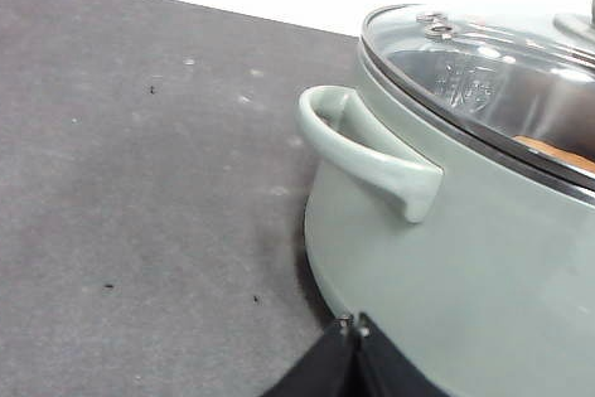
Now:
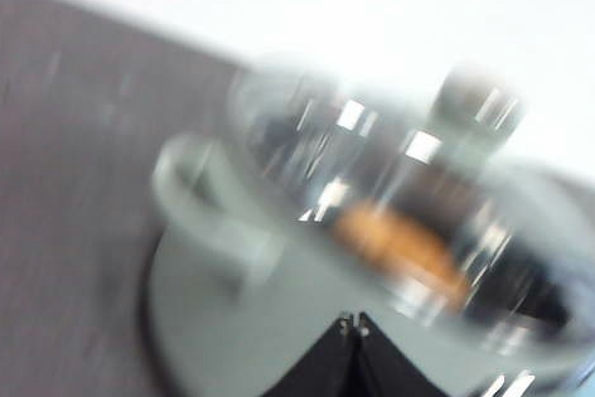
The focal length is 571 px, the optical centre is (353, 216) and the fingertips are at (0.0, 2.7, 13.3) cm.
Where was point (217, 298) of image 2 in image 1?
[380, 229]
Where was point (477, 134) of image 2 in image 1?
out of view
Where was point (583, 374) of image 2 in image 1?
out of view
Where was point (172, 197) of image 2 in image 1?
[315, 133]
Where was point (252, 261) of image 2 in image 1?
[412, 189]
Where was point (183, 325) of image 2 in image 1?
[344, 265]
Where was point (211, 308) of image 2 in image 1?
[374, 240]
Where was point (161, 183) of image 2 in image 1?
[303, 122]
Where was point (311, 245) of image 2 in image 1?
[478, 166]
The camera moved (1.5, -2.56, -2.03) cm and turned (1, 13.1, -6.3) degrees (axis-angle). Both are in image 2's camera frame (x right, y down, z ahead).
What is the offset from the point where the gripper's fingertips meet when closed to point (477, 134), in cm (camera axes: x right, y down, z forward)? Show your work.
In image 1: out of view, so can't triangulate
Depth by eye ≈ 30.2 cm
Right of the camera = (x - centre x) × depth / focal length = (477 - 353) × 30.2 / 571 = 6.6 cm
Down from the camera = (y - centre y) × depth / focal length = (134 - 216) × 30.2 / 571 = -4.3 cm
Offset = (right, down, depth) - fingertips = (6.6, -4.3, 30.2) - (0.0, 2.7, 13.3) = (6.6, -7.0, 16.9) cm
Between the fingers? no
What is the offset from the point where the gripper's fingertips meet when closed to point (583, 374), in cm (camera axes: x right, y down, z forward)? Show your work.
In image 1: out of view, so can't triangulate
Depth by eye ≈ 30.0 cm
Right of the camera = (x - centre x) × depth / focal length = (583 - 353) × 30.0 / 571 = 12.1 cm
Down from the camera = (y - centre y) × depth / focal length = (374 - 216) × 30.0 / 571 = 8.3 cm
Offset = (right, down, depth) - fingertips = (12.1, 8.3, 30.0) - (0.0, 2.7, 13.3) = (12.1, 5.6, 16.7) cm
Between the fingers? no
